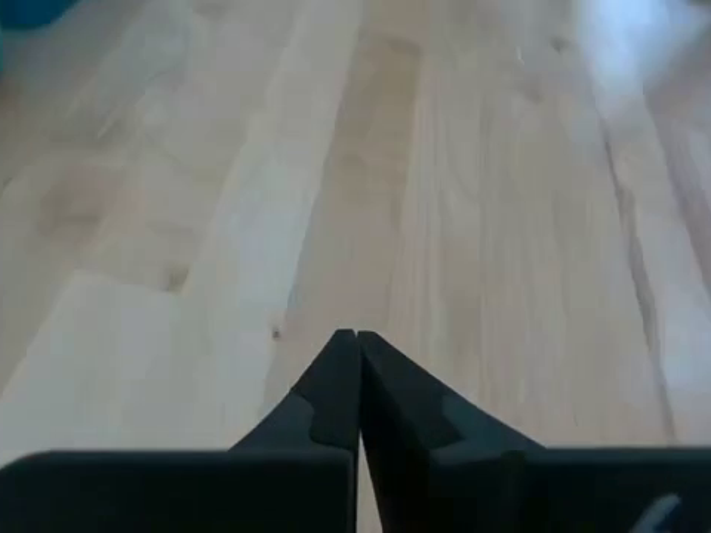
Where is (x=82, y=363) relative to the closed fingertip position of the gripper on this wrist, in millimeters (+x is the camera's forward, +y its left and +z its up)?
(66, 106, -18)

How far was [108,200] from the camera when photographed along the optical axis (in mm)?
218

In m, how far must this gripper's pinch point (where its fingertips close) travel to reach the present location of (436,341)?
0.122

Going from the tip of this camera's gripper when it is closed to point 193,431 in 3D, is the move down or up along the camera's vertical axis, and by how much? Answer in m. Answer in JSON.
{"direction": "down", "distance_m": 0.042}

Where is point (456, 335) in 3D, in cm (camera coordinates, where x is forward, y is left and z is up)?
(23.0, -4.7, -3.2)

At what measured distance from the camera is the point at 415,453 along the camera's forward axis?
0.063 m

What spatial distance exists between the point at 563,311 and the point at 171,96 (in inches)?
9.55

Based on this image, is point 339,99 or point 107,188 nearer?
point 107,188

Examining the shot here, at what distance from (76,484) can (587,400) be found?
23.9 centimetres

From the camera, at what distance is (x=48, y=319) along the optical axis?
181 mm

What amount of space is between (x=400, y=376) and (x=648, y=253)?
0.888 feet

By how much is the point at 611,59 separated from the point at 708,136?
96 millimetres

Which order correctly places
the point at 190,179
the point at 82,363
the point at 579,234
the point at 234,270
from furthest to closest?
the point at 579,234 → the point at 190,179 → the point at 234,270 → the point at 82,363

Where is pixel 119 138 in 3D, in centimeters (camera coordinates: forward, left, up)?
(23.9, 12.3, 6.6)

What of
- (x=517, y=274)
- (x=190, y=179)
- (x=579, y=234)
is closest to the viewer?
(x=190, y=179)

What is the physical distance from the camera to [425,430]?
6.4 cm

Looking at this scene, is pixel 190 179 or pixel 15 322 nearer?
pixel 15 322

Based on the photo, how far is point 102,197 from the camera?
0.713 ft

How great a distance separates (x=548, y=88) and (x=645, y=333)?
0.649 feet

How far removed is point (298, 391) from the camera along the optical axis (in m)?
0.075

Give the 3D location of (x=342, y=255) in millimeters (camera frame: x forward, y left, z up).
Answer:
(237, 7, 5)

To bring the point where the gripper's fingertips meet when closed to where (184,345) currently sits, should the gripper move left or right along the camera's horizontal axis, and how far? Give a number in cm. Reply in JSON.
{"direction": "left", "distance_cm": 7.1}

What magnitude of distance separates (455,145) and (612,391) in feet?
0.530

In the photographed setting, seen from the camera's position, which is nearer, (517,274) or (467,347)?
(467,347)

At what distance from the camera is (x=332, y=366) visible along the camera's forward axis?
8.5cm

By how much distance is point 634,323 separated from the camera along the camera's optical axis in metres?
0.264

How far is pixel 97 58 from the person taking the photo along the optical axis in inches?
10.43
